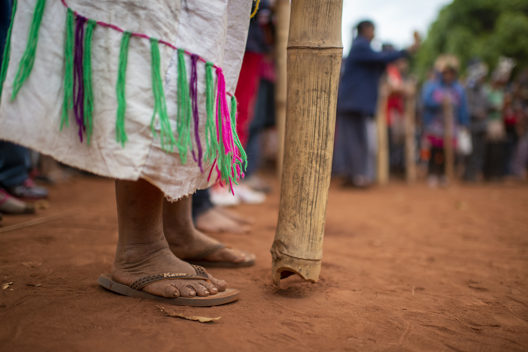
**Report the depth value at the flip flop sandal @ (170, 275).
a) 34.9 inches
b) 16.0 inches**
a

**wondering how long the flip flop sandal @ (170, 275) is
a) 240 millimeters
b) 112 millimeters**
a

